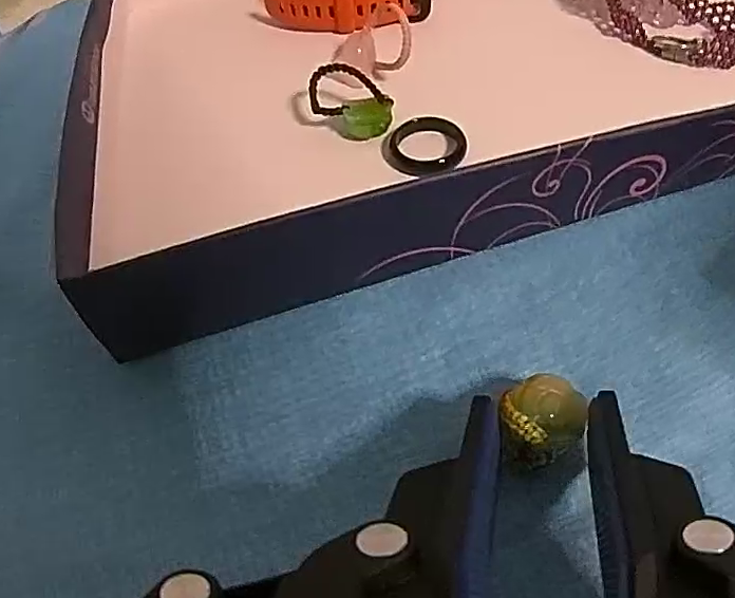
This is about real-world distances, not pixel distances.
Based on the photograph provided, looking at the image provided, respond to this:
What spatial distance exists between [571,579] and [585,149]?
94 mm

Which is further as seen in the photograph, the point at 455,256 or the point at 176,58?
the point at 176,58

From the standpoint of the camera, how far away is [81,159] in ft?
0.53

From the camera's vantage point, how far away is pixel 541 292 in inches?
6.05

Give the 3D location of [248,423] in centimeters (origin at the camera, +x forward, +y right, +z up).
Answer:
(14.1, -2.7, -2.7)

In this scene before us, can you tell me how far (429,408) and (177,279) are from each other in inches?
2.39

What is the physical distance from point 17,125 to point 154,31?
0.226ft

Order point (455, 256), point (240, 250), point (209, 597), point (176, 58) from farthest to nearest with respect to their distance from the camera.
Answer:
1. point (176, 58)
2. point (455, 256)
3. point (240, 250)
4. point (209, 597)

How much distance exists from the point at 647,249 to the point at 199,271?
0.364ft

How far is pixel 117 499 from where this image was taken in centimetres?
13.2

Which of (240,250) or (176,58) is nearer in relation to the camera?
(240,250)

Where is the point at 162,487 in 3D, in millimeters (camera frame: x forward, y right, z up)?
(133, -46, -41)

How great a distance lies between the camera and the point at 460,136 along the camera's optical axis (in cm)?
18.4

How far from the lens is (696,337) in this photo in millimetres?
140

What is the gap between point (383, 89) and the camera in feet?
0.67

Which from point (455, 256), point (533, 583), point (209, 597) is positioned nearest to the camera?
point (209, 597)

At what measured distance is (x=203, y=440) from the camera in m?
0.14

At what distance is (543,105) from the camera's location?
194 millimetres

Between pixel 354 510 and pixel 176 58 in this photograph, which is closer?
pixel 354 510

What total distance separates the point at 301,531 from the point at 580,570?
55 millimetres

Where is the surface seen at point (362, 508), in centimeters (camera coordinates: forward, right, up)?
(12.7, -0.2, -4.2)

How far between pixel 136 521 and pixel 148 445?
0.02 meters

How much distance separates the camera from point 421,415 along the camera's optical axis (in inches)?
5.43
